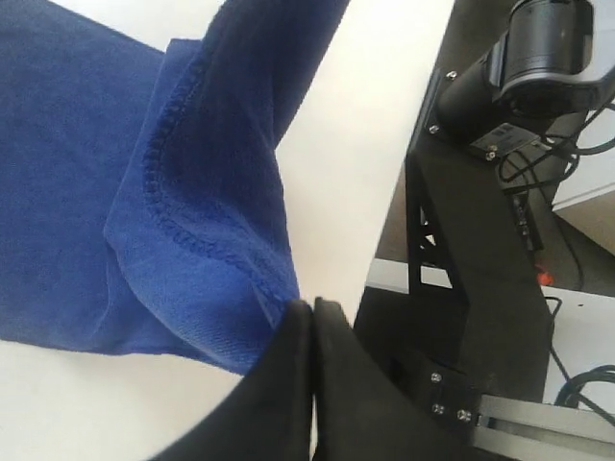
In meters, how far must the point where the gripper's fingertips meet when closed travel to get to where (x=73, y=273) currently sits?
0.329

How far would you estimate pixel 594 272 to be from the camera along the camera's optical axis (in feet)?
5.394

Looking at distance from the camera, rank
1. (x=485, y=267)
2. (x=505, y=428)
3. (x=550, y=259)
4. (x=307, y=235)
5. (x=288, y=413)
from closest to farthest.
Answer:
(x=288, y=413), (x=505, y=428), (x=307, y=235), (x=485, y=267), (x=550, y=259)

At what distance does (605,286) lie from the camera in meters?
1.637

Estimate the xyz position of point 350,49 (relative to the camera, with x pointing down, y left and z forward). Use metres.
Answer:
(-0.178, -0.049, 0.527)

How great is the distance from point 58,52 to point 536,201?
1.624 meters

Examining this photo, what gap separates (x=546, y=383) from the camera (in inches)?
22.02

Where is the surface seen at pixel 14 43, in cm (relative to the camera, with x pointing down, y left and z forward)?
(-14.6, 25.6, 42.0)

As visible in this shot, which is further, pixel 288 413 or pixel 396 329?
pixel 396 329

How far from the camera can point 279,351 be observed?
89 mm

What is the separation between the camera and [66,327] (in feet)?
1.245

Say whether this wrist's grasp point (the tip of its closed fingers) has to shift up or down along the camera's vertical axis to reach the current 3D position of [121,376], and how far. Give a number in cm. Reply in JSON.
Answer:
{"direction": "down", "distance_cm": 10.6}

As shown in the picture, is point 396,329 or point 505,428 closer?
point 505,428

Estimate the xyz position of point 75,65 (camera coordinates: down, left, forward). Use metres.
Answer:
(-0.130, 0.209, 0.433)

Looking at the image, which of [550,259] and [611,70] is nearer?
[611,70]

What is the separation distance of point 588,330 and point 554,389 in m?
0.085

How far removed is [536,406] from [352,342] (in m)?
0.318

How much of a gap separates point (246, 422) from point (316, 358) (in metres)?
0.027

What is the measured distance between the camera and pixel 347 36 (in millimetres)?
531

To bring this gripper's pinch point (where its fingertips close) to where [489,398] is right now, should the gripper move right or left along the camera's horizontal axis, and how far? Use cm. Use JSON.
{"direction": "right", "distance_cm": 15.1}

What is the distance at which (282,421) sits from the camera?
6.8 cm

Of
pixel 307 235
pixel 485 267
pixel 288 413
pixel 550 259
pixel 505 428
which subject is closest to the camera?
pixel 288 413

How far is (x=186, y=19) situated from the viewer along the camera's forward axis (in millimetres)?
491

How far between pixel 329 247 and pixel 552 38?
0.863ft

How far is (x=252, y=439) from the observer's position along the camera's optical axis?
0.207 ft

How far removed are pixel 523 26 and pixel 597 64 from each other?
0.225ft

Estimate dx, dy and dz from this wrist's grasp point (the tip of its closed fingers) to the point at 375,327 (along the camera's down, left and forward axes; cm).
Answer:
(12.7, -9.1, 51.7)
